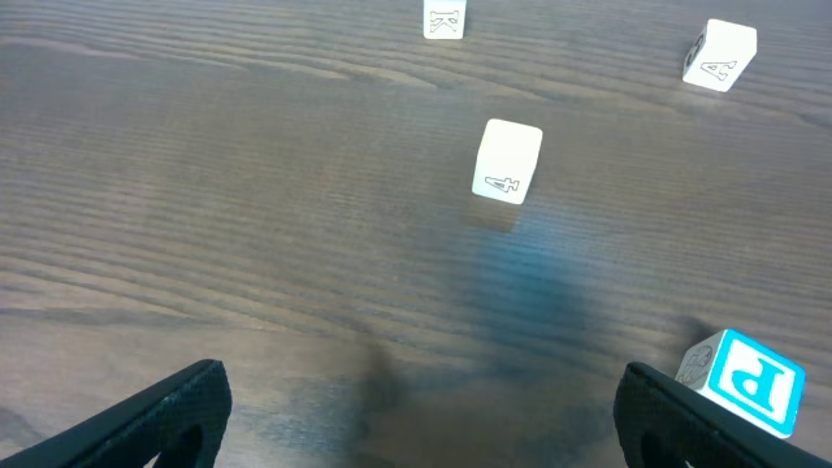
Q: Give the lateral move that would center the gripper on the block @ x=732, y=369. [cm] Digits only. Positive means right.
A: 11.9
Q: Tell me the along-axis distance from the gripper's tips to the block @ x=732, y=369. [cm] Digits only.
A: 4.9
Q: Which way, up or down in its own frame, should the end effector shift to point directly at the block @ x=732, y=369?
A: down
